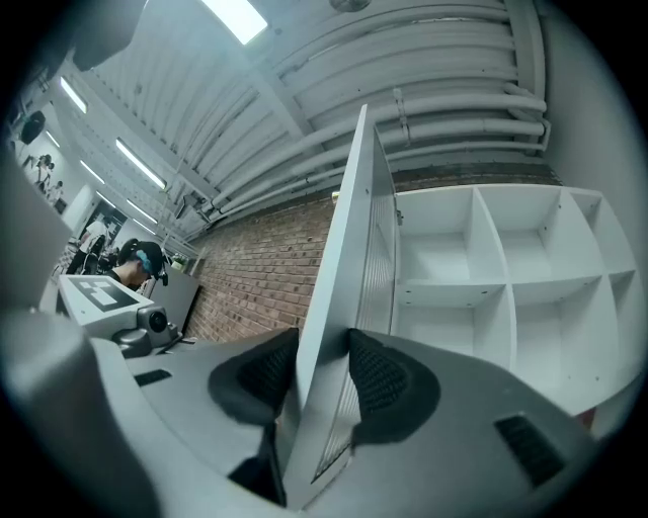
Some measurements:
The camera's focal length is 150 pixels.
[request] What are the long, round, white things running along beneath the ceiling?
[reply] Pipes
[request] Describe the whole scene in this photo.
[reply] A gripper holds the edge of a pale panel in front of an open white unit with empty compartments. Behind it are a brick wall and a white ceiling with pipes and bright lights. On the left, a person wearing dark headgear is bending forward, with other people farther back.
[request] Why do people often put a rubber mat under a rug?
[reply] It helps keep the rug from slipping on the floor.
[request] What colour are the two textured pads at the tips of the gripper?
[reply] The textured pads are black.
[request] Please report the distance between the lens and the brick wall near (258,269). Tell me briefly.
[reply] Roughly 1132 mm from the viewpoint.
